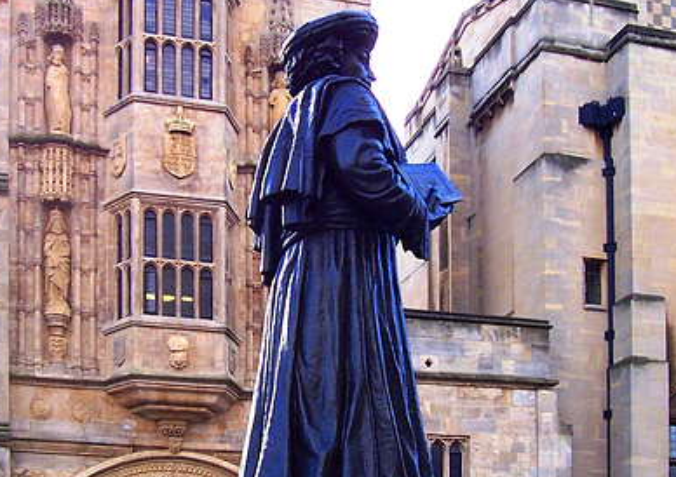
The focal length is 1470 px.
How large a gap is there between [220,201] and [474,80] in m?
8.61

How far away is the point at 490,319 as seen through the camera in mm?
26823

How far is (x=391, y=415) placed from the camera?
678cm

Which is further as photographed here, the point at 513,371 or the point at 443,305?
the point at 443,305

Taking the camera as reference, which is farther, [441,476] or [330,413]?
[441,476]

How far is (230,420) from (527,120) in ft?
27.9

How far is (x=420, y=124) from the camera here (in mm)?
36597

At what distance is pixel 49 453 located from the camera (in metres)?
25.9

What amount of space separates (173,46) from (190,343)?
567 centimetres

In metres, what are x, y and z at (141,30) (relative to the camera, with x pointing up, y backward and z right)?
(3.88, -27.40, -3.65)

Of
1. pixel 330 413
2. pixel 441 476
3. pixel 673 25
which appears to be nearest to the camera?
pixel 330 413

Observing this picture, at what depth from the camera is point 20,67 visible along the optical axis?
27345 millimetres

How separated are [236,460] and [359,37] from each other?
20335 mm

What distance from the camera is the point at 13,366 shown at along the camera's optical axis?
26.0 m

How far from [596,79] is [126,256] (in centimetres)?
998

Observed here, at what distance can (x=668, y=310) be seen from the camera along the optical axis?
91.4ft

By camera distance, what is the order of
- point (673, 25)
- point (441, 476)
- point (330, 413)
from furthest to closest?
point (673, 25), point (441, 476), point (330, 413)

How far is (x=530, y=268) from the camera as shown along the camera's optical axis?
28.7 metres

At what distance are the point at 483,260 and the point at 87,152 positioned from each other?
30.7ft

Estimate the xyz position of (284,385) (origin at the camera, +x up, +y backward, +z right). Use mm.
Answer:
(-686, -6838, -248)

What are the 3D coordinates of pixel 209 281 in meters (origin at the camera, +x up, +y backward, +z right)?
(-0.79, -27.03, -2.36)

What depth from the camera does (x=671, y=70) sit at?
28.8 m

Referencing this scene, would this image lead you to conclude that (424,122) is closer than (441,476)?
No
